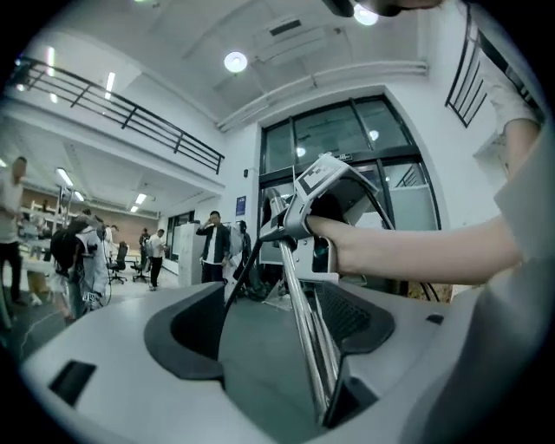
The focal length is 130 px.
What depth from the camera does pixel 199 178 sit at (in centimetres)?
272.2

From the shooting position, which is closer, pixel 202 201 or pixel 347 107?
pixel 347 107

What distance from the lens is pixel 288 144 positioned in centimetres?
307.1

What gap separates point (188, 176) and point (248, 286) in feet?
8.583

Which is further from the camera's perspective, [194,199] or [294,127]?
[194,199]

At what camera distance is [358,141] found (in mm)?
2218

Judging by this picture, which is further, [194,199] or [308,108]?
[194,199]

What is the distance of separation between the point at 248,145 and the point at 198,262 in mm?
3314

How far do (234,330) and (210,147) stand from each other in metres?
4.037

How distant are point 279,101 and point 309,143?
1.488m

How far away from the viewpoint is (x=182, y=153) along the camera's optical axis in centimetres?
245.3

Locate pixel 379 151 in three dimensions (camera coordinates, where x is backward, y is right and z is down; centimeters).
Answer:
(-189.0, 189.5, -125.6)

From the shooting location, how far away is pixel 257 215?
9.795 feet

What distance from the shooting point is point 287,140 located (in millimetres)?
3111

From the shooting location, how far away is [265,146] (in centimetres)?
338.4

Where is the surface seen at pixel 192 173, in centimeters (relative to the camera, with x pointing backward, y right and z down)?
(-258.0, -187.0, -102.6)

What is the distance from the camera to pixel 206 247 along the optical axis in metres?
1.951
